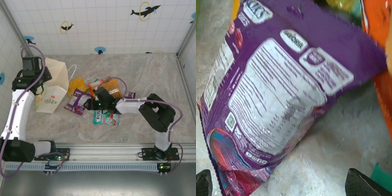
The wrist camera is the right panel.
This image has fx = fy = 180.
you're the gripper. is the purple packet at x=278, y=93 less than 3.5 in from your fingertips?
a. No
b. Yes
b.
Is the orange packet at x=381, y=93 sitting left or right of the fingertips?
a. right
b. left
a.
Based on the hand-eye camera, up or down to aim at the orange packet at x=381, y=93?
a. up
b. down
a.
